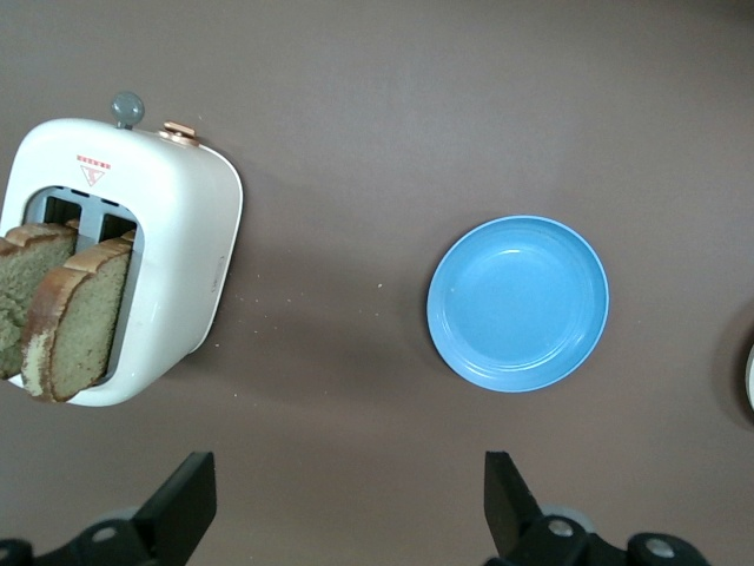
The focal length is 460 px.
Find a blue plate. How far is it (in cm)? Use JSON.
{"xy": [520, 300], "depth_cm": 51.7}
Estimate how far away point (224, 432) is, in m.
0.551
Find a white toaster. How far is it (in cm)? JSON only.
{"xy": [121, 179], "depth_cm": 32.9}
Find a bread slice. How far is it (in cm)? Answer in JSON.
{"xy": [68, 330], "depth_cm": 29.5}
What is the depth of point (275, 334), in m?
0.526
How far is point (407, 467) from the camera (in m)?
0.565
